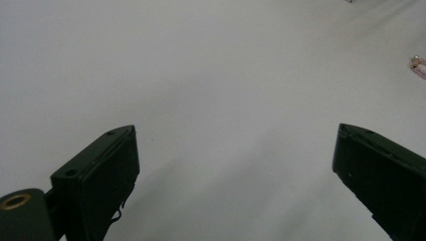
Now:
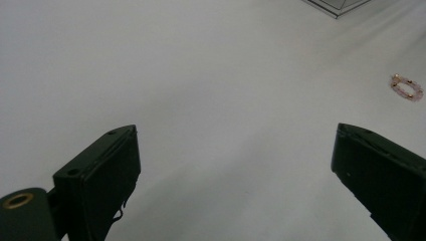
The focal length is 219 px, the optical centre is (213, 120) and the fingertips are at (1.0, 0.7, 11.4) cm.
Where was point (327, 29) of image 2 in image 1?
[340, 13]
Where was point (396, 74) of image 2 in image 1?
[415, 56]
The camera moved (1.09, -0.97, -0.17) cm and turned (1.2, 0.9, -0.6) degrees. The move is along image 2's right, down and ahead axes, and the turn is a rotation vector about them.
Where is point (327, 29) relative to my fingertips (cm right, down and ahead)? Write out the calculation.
Same point in image 1: (340, 13)
Lens distortion: small
Corrected for the turn = (340, 13) rotated by (-1.2, -0.9, 0.6) degrees = (335, 21)
Shift in x = 335 - 327 = 8 px, too small to triangulate
Depth by eye ≈ 25.6 cm
Right of the camera ≈ 13.5 cm
Down from the camera ≈ -10.8 cm
Offset = (right, down, depth) - fingertips = (13.5, -10.8, 25.6) - (1.0, 0.7, 11.4) = (12.5, -11.5, 14.2) cm
Between the fingers? no
